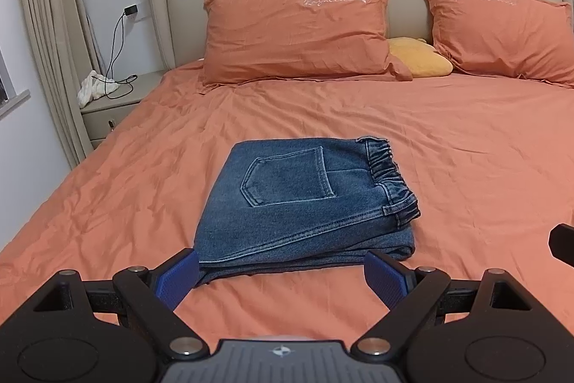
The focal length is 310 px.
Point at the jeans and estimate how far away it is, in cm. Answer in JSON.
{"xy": [306, 202], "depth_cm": 40.6}
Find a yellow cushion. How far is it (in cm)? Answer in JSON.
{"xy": [420, 57], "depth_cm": 86.9}
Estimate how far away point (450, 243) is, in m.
0.386
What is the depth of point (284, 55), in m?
0.905
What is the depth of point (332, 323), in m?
0.329
